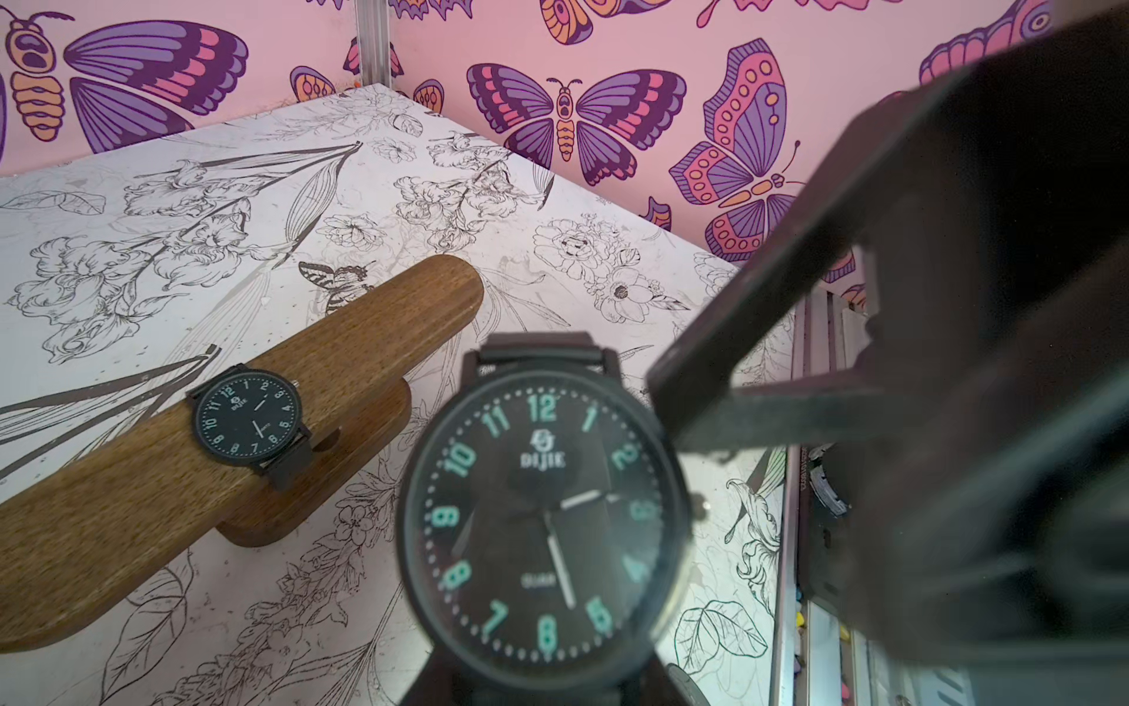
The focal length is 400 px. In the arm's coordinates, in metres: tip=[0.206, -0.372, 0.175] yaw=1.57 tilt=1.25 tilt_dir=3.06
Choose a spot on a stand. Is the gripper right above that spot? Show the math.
Stand: pixel (366, 324)
Going straight down, the gripper lands at: (479, 673)
Error right in the picture ≈ -0.089 m
Error up in the picture ≈ 0.139 m
Picture right, in the arm's axes = (cos(yaw), sin(yaw)) = (cos(1.57), sin(1.57)) = (0.001, 1.000)
Picture up, in the arm's axes = (-sin(yaw), cos(yaw)) = (-1.000, 0.001)
Move = error right × picture right + error up × picture up = -0.089 × (0.001, 1.000) + 0.139 × (-1.000, 0.001) = (-0.139, -0.089) m
Target = tip + move = (0.206, -0.372) + (-0.139, -0.089) = (0.067, -0.461) m
Length of the move = √((-0.139)² + (-0.089)²) = 0.165 m
Lined up (within 0.02 m)? 0.165 ≥ 0.02, so no
